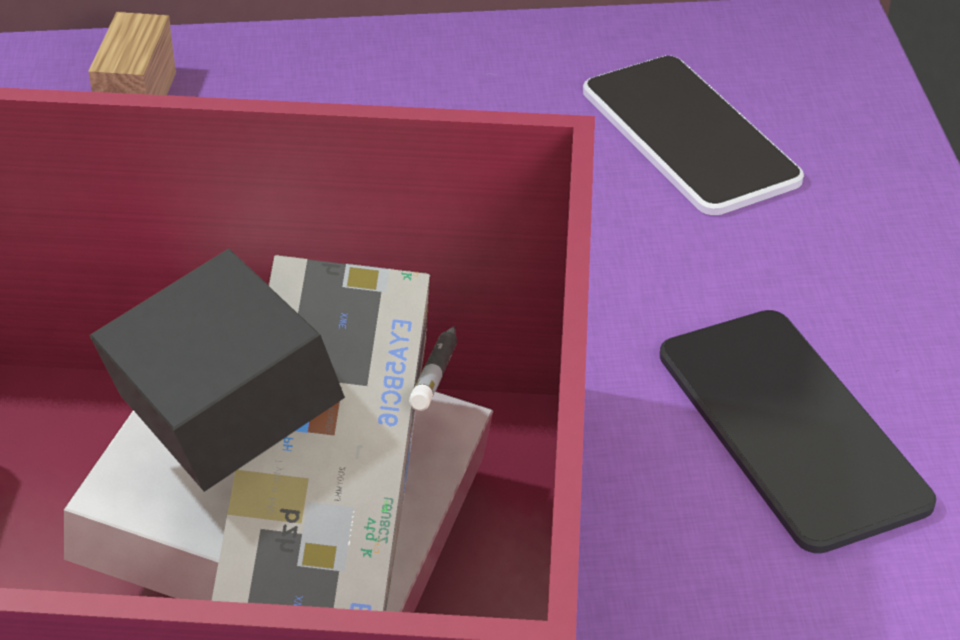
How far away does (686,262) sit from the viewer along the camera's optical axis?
1005 mm

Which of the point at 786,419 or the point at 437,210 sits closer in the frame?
the point at 437,210

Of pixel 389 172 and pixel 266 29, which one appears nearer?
pixel 389 172

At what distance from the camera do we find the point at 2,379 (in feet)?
3.036

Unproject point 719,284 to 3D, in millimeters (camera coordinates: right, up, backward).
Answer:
(131, 19, -991)

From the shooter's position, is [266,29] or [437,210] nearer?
[437,210]

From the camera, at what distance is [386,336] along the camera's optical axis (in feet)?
2.498

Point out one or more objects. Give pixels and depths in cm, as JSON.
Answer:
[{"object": "box", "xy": [218, 367], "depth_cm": 71.9}, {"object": "pen", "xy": [433, 370], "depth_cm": 76.6}]

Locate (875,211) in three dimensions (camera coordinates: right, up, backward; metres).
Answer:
(0.228, 0.062, -1.041)

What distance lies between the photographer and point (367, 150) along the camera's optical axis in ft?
2.711

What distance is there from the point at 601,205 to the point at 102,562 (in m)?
0.391

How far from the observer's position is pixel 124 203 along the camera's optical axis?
85.7 cm

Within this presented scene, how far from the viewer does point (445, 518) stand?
2.622ft

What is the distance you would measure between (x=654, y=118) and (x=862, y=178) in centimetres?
12.9

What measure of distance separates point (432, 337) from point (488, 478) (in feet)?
0.253

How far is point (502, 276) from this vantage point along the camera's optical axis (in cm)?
87.1

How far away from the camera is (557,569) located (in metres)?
0.617

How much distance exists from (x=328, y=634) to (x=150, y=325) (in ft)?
0.653
